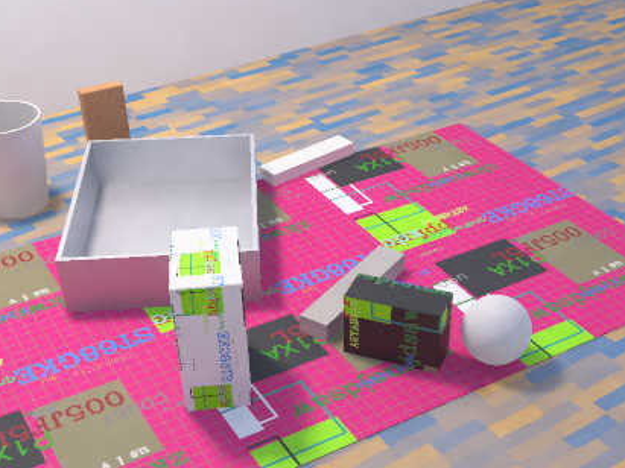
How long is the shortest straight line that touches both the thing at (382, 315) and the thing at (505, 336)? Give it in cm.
0.9
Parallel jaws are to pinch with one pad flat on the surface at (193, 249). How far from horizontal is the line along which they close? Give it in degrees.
90
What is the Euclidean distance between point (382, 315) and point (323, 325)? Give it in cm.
6.3
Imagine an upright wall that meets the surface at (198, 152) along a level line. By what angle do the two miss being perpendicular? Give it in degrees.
90
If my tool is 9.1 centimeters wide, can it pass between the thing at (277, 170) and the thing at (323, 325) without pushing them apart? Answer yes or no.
Yes.
